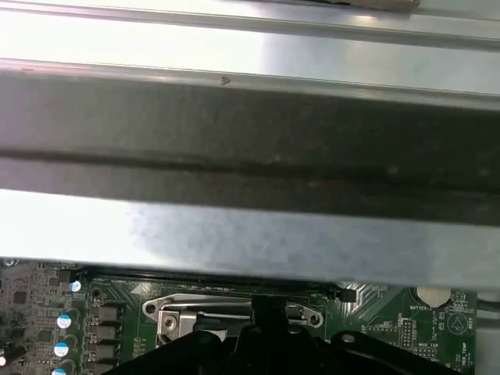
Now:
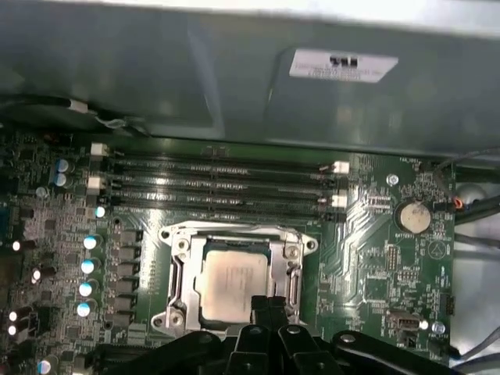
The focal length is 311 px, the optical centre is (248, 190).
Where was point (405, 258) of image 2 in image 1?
[422, 333]
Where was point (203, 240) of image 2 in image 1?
[193, 317]
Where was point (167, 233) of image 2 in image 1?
[153, 307]
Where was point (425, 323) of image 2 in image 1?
out of view
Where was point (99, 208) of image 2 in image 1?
[74, 283]
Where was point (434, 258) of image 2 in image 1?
[455, 332]
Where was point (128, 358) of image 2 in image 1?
out of view
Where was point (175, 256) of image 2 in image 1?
[161, 335]
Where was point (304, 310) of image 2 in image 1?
out of view
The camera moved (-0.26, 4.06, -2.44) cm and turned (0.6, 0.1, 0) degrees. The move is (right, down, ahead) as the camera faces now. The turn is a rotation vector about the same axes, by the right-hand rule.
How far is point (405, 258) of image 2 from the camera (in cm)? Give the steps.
Same point in image 1: (422, 333)
Lens distortion: small
Corrected for the turn = (422, 333) rotated by (-0.6, -0.1, 0) degrees = (422, 337)
Disparity in y = 337 - 258 = 79 px
Pixels from centre = 337 - 190 = 147 px
Depth = (focal length * move down - pixels from centre * move ahead) / disparity = (311 * 4.06 - 147 * (-2.44)) / 79 = (1262.66 - (-358.68)) / 79 = 1621.34 / 79 = 20.5 cm
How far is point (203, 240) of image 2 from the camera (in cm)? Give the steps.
Same point in image 1: (193, 317)
Lens distortion: small
Corrected for the turn = (193, 317) rotated by (-0.6, -0.1, 0) degrees = (192, 321)
Disparity in y = 321 - 240 = 81 px
Pixels from centre = 321 - 190 = 131 px
Depth = (focal length * move down - pixels from centre * move ahead) / disparity = (311 * 4.06 - 131 * (-2.44)) / 81 = (1262.66 - (-319.64)) / 81 = 1582.3 / 81 = 19.5 cm
